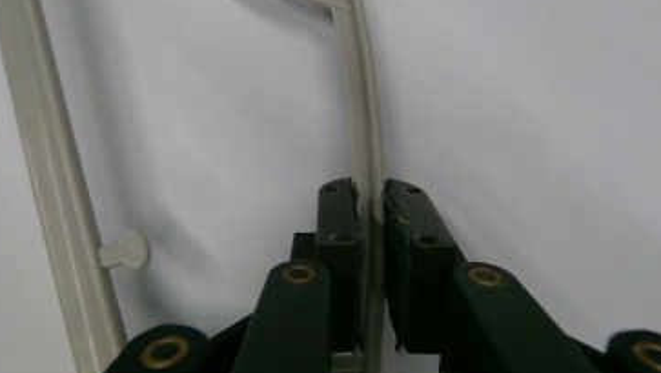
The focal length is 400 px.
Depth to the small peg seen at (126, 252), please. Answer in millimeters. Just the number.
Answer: 87
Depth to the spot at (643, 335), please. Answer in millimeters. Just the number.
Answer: 61
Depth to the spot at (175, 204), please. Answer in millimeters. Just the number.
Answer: 128
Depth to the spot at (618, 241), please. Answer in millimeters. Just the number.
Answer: 135
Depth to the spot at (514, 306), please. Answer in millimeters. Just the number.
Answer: 63
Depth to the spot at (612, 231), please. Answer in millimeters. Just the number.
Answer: 136
